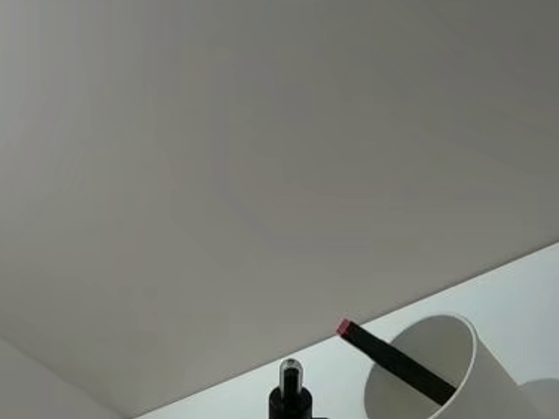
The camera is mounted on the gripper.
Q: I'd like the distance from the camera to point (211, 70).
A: 0.486 m.
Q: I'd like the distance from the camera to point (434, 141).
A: 0.484 m.
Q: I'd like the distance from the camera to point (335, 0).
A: 0.430 m.
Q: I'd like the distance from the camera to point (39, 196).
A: 0.617 m.
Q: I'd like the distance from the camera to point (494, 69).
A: 0.436 m.
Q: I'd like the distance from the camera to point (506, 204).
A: 0.507 m.
